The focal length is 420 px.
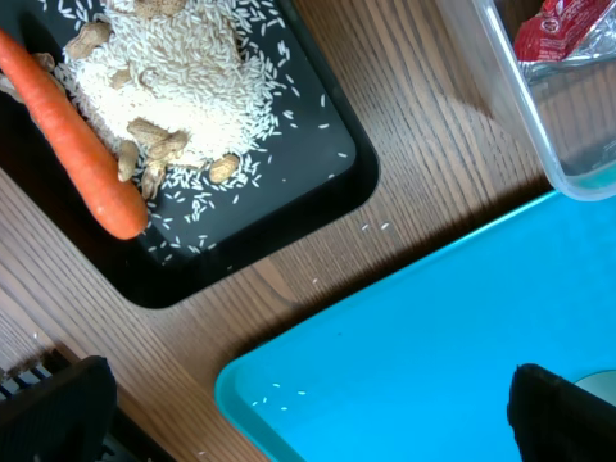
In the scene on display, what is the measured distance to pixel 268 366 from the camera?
1.144 ft

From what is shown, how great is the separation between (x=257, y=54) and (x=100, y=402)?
0.206 metres

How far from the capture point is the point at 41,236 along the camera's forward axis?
0.303 metres

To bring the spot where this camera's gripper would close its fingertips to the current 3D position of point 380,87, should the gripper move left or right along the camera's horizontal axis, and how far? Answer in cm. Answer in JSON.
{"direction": "right", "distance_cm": 4.4}

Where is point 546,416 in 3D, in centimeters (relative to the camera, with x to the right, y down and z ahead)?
(4.7, 3.7, 8.1)

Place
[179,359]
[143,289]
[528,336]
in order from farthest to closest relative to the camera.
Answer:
[179,359] > [528,336] > [143,289]

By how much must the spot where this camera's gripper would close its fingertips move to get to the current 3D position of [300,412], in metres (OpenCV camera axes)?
(-0.007, 0.129, 0.277)

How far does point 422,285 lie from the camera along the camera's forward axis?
31.1 centimetres

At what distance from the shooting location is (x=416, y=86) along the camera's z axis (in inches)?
9.90

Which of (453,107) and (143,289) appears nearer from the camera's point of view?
(453,107)

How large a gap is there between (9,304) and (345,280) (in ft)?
0.874

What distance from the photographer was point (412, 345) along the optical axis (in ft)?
1.102

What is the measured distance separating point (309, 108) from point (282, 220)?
7.6 cm

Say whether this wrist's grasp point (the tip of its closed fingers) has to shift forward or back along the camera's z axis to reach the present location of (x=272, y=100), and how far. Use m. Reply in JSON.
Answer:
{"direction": "forward", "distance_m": 0.158}

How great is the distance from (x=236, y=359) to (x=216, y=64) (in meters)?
0.218

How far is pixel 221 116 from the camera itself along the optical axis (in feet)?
0.830

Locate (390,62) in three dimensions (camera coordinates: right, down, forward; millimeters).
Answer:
(49, -100, 246)

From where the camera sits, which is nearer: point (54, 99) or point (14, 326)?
point (54, 99)

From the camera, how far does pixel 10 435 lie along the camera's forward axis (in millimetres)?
64

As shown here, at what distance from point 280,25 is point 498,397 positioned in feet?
1.121

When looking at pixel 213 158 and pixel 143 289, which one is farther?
pixel 143 289

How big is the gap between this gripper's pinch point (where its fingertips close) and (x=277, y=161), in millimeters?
194

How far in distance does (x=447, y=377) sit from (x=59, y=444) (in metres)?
0.328

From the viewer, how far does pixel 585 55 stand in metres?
0.204

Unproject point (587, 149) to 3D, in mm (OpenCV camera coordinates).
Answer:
(178, -52, 262)

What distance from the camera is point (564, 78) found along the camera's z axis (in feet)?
0.801

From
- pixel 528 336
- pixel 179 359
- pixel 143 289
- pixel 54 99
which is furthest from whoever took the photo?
pixel 179 359
